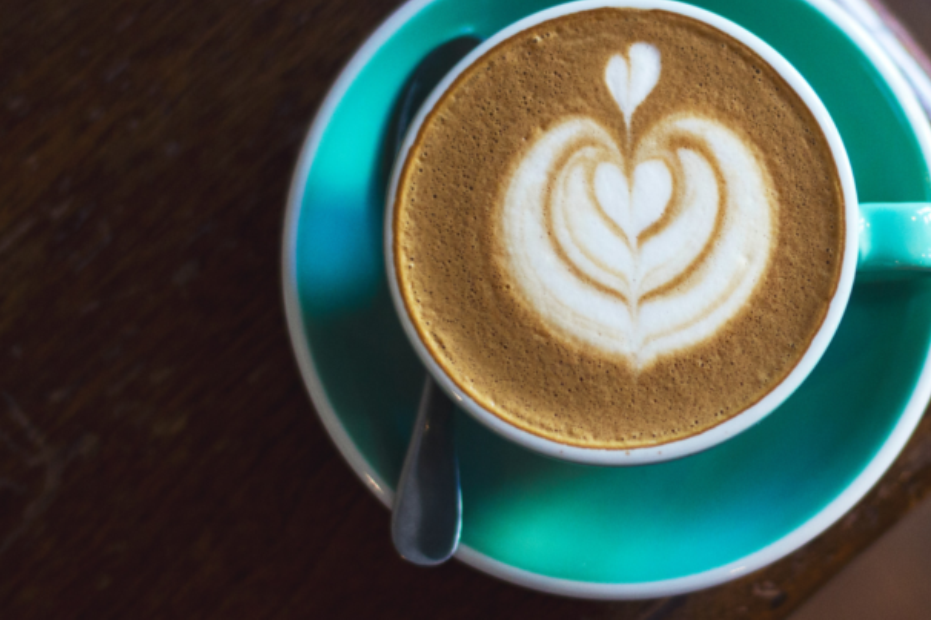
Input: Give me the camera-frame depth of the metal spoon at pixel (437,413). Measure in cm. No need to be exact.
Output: 26 centimetres
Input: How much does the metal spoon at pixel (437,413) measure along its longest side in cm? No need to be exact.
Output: 11 centimetres
